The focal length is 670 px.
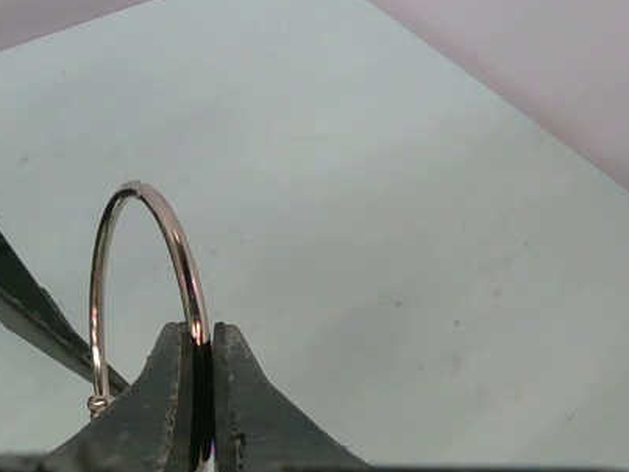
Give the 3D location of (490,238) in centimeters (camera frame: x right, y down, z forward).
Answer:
(15.1, 0.3, 62.2)

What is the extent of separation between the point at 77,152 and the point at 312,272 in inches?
9.99

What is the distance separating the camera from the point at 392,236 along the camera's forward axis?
1.987 feet

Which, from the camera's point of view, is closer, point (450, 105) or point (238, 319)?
point (238, 319)

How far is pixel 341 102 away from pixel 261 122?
9.0 cm

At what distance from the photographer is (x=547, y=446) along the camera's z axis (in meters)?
0.501

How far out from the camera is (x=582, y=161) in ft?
2.308

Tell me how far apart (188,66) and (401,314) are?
0.361 meters

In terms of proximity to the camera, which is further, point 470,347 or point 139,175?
point 139,175

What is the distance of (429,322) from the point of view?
55.4 centimetres

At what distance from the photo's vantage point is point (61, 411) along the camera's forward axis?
455 millimetres

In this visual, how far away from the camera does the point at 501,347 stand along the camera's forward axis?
1.801 feet

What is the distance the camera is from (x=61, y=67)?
2.275 ft

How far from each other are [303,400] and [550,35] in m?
0.437

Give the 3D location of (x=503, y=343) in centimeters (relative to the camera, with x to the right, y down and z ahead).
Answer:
(14.4, 8.4, 55.2)

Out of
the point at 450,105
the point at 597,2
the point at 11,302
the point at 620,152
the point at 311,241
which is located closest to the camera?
the point at 11,302

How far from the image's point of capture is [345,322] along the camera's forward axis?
1.778 feet
